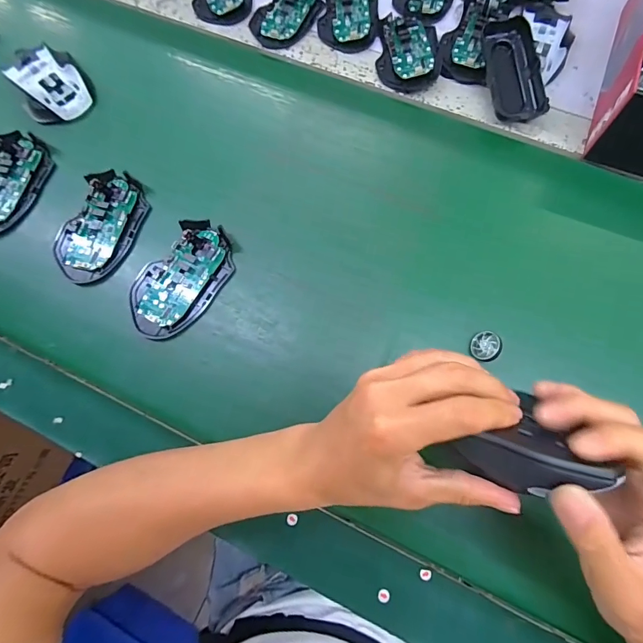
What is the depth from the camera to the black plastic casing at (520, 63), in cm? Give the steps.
Edges: (501, 20), (524, 123)
Real span parallel to the image plane ≈ 11.5 cm
Span in pixels = √((524 - 501)² + (123 - 20)²) = 106 px
Focal length ≈ 380 px
Distance = focal length · real span / span in pixels = 380 · 11.5 / 106 = 41.2 cm
